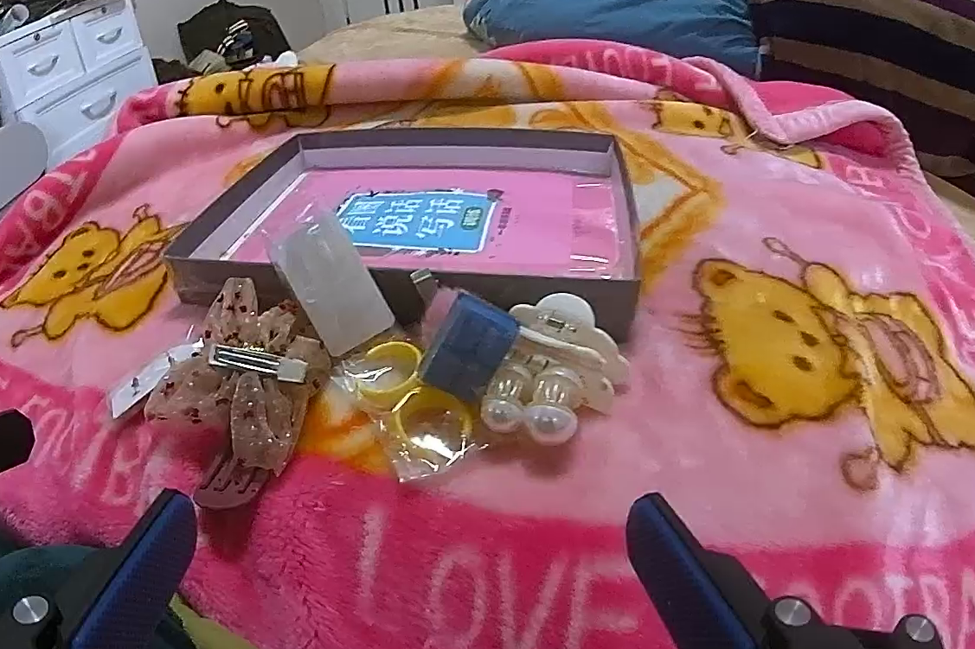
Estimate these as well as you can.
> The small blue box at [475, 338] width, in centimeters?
3.2 cm
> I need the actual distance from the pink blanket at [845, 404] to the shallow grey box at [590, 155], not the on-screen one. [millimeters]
303 mm
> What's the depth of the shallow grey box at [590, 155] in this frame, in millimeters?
426 mm
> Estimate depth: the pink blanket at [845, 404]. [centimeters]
21.1 cm
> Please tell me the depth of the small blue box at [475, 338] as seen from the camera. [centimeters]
23.4 cm
